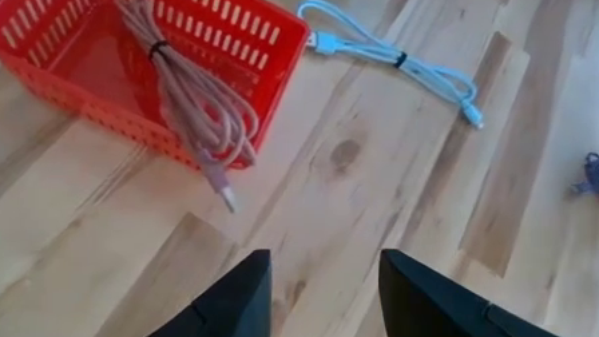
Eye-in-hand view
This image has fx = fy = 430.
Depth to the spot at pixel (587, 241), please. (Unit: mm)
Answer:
370 mm.
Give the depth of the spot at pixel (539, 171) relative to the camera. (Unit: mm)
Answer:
382 mm.
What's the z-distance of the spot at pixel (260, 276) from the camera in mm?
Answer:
87 mm.
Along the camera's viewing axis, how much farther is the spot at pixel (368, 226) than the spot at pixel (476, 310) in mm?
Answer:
235 mm.
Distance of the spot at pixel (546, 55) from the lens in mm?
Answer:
445 mm.
